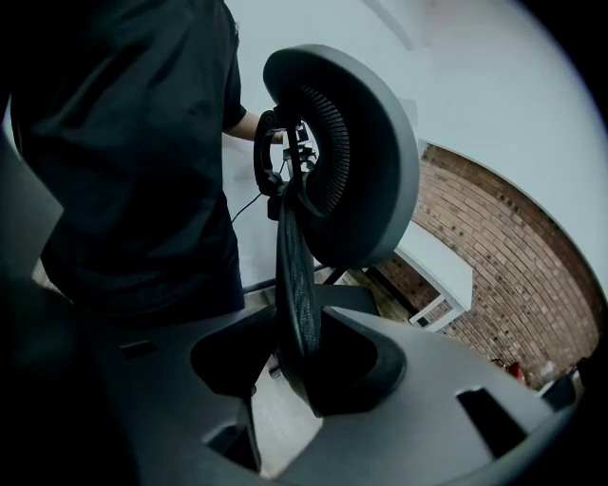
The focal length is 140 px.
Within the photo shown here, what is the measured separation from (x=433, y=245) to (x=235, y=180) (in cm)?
130.7

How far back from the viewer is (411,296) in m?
1.199

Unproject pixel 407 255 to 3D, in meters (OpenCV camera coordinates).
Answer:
(0.579, 0.090, 0.678)

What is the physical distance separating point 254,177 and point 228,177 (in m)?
0.117

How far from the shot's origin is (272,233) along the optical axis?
34.39 inches

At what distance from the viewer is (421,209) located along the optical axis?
103.0cm

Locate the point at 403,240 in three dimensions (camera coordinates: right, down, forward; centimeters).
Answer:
(61.4, 0.7, 75.7)

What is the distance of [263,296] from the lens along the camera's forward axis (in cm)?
111.0

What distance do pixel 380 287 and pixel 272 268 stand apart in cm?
121.4

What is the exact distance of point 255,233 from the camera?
806mm

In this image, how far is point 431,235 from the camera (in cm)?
95.9

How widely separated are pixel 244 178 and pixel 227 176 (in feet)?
0.256

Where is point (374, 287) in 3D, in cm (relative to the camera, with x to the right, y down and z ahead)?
(81.0, 52.5, 143.5)

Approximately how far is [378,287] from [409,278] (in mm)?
352

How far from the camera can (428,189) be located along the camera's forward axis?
942 millimetres

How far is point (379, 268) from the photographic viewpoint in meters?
1.499

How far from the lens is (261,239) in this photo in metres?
0.859
